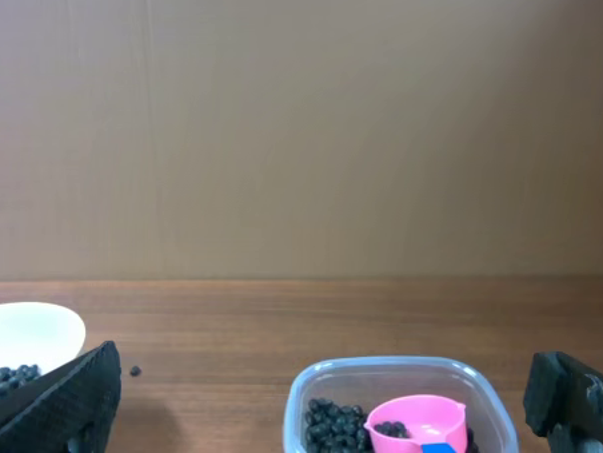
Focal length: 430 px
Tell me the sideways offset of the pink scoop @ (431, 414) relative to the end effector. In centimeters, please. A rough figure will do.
Probably 8 centimeters right.
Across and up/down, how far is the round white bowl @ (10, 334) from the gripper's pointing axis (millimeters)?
You'd move 295 millimeters left and 194 millimeters down.
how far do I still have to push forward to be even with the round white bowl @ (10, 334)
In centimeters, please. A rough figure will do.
I'd say 24 centimeters.
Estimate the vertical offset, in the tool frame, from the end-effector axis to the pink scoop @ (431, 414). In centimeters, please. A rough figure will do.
Move 23 centimeters down.
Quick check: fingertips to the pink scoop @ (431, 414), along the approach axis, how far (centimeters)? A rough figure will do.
The pink scoop @ (431, 414) is 18 centimeters ahead.
